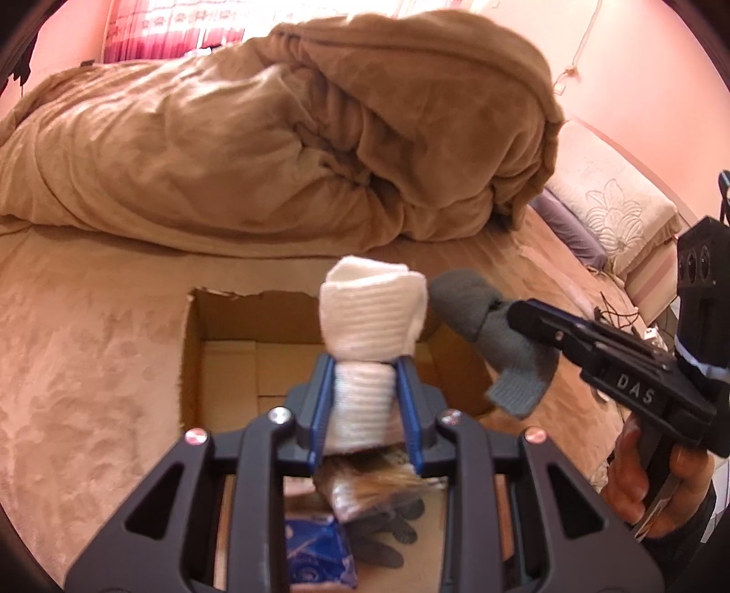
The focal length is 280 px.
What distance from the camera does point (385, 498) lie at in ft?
0.489

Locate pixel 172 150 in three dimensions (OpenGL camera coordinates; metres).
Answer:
(-0.212, 0.161, -0.227)

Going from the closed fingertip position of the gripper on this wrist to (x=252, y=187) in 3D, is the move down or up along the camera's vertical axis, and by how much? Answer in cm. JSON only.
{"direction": "up", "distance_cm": 15.3}

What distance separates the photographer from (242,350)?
234 millimetres

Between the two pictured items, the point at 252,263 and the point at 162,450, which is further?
the point at 252,263

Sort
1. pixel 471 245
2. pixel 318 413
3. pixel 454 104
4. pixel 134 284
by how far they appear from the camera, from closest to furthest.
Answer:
pixel 318 413, pixel 454 104, pixel 134 284, pixel 471 245

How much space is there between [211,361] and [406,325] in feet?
0.612

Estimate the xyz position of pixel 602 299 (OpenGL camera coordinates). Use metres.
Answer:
(0.720, -0.012, -0.614)

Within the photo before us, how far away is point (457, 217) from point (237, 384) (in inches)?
16.72

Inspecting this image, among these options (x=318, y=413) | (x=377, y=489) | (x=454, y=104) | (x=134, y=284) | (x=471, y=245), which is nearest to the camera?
(x=318, y=413)

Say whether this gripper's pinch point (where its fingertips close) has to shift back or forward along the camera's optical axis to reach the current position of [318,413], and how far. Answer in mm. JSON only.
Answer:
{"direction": "back", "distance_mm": 49}

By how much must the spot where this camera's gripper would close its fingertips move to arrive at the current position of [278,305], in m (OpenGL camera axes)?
(-0.069, 0.026, -0.093)

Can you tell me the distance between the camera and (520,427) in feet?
0.903

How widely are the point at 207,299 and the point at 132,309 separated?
12.3cm

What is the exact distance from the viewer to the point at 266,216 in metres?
0.308

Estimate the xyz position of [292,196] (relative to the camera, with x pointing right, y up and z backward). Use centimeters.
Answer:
(-8.2, 11.5, -30.5)

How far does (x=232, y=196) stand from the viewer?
0.273 metres

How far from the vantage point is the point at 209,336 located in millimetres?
222

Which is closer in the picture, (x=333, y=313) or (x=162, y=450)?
(x=333, y=313)

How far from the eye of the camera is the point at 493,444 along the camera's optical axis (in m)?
0.069

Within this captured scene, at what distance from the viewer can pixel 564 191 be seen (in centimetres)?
92.6

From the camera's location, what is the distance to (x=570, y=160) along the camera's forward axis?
2.881 feet

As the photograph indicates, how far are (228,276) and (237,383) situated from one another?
133 millimetres

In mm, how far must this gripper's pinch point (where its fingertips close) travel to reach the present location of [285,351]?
145

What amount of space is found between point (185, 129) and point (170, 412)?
284 millimetres

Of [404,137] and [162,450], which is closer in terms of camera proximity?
[162,450]

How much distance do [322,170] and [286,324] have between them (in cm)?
19.4
